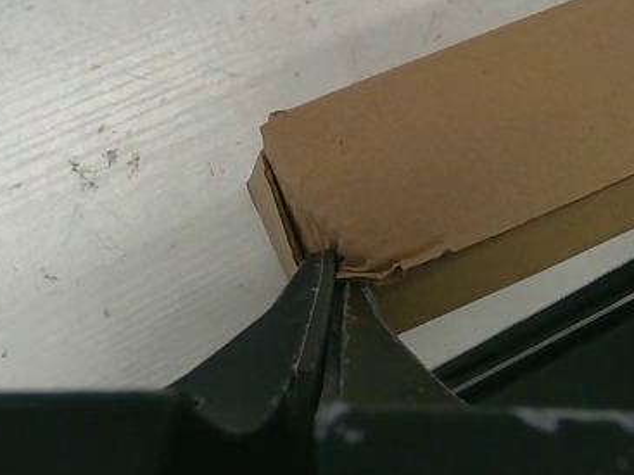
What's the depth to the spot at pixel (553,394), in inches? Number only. 10.3
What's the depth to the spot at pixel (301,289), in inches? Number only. 4.8
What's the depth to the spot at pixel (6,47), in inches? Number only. 8.9
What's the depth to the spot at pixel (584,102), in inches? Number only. 6.4
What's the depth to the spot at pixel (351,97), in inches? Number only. 6.5
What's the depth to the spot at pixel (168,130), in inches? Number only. 9.2
